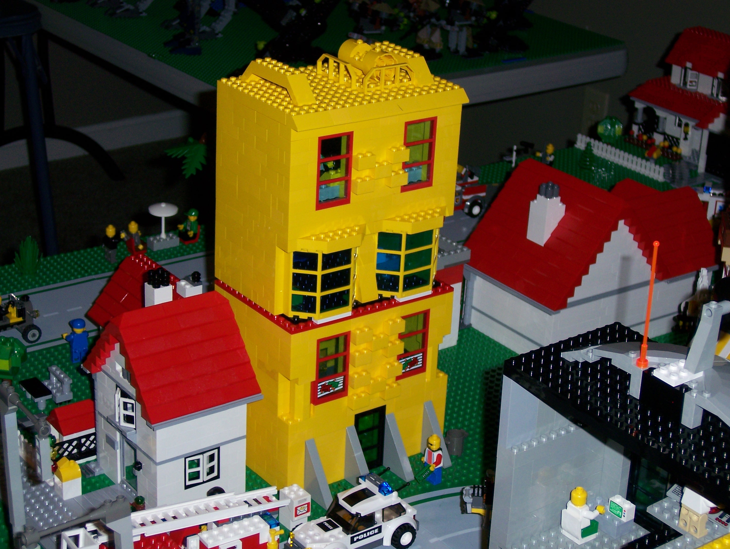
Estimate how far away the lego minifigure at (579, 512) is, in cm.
94.4
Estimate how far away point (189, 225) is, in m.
1.64
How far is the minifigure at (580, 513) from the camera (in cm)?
94.4
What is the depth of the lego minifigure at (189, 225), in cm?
165.2
